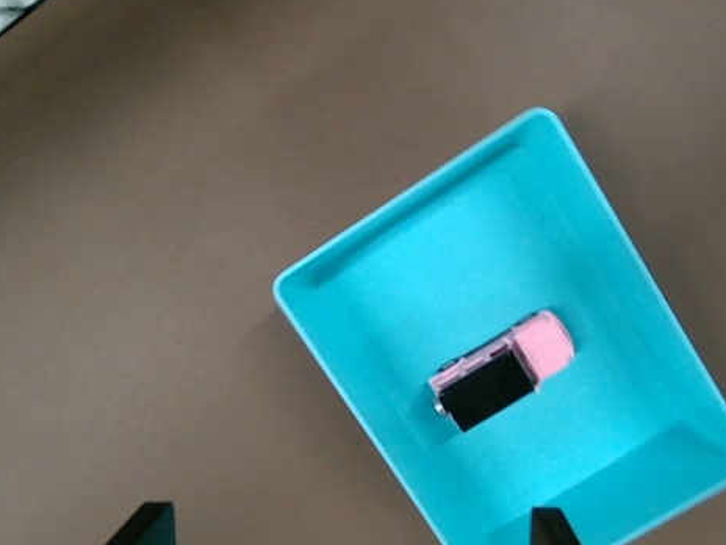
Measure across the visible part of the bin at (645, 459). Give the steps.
Real size ~ 24.3 cm
Edge pixels: (382, 456), (655, 282)
Apparent size = sqrt((655 - 382)**2 + (456 - 282)**2) = 324 px
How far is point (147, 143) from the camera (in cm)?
53.2
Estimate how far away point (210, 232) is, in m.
0.541
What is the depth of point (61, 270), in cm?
54.8
